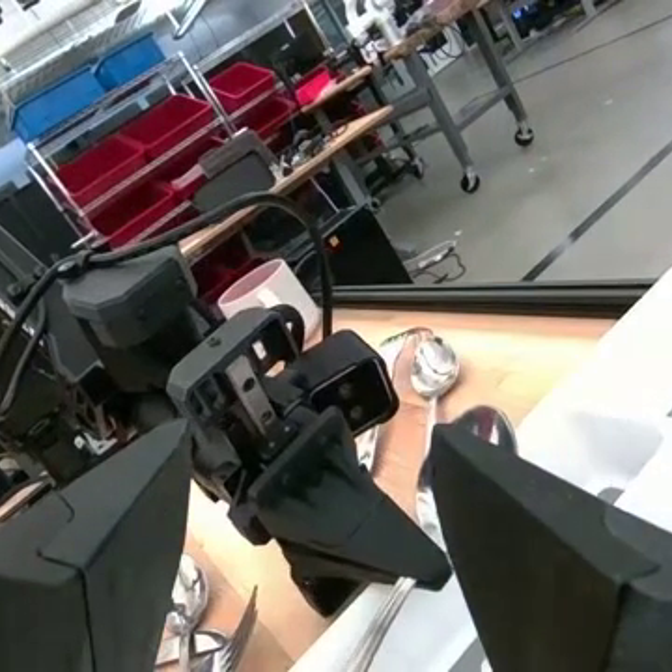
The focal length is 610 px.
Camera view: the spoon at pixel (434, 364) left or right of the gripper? right
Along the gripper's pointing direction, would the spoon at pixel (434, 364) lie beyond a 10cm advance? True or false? true
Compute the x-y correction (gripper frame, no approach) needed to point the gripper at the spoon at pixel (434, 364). 12.2cm to the right / 12.2cm down
